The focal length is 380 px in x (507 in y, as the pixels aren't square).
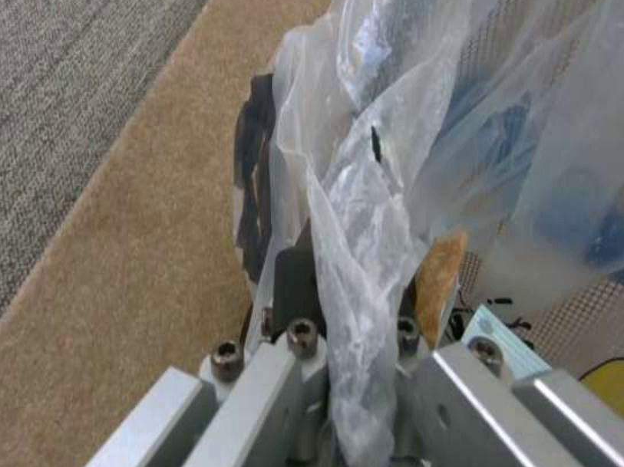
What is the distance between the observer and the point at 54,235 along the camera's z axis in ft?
1.05

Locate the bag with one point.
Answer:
[362, 219]

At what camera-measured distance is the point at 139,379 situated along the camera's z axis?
11.33 inches

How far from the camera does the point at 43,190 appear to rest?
33.1 cm

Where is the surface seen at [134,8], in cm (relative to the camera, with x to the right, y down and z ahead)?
(-21.9, -20.9, 45.2)

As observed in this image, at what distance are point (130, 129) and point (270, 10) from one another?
0.25 metres

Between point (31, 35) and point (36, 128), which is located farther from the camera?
point (31, 35)

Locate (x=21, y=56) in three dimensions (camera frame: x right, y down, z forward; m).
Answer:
(-0.307, -0.141, 0.379)

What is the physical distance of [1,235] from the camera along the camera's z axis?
30.4cm

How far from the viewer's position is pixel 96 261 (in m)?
0.32

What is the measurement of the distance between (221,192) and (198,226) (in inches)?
1.54

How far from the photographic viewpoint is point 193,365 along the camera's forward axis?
311 millimetres

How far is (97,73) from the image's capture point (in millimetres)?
398

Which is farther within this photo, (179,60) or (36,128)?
(179,60)

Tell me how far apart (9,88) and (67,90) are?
5.2 cm

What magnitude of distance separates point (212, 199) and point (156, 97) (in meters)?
0.12

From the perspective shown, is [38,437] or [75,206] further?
[75,206]

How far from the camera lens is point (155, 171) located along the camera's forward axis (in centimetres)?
36.8
